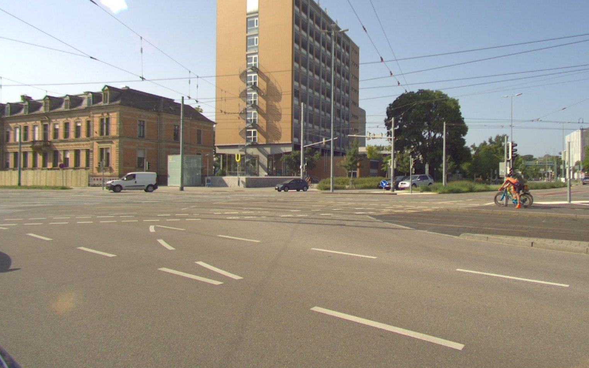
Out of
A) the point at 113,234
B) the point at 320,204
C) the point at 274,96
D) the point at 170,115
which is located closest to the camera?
the point at 113,234

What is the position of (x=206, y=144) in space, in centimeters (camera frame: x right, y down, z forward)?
(-1571, -699, 6949)

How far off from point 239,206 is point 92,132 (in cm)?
4490

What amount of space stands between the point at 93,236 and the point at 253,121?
66.6 meters

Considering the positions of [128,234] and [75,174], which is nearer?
[128,234]

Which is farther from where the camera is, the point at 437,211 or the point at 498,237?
the point at 437,211

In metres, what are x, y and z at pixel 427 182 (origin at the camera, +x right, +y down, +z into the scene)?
(15.21, -0.18, 43.56)

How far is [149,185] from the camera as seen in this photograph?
36314 mm

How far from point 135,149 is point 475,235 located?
53.9 m

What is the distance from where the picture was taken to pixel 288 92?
7264 centimetres

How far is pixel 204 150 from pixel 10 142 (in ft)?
105

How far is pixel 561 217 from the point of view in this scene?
48.7 feet

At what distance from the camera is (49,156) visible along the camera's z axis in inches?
2411

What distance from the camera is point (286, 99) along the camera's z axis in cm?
7279

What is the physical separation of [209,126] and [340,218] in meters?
59.1

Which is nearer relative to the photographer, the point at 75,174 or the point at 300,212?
the point at 300,212

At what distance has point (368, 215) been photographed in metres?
15.8

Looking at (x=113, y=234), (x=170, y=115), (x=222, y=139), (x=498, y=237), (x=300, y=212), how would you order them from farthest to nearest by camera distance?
(x=222, y=139) → (x=170, y=115) → (x=300, y=212) → (x=113, y=234) → (x=498, y=237)

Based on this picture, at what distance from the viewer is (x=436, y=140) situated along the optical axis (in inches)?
2886

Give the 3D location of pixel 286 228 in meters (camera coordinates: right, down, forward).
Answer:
(-0.22, 1.28, 11.44)

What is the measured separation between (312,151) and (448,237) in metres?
63.2

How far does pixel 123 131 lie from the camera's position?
53.9 metres

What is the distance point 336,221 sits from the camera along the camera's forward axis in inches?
535
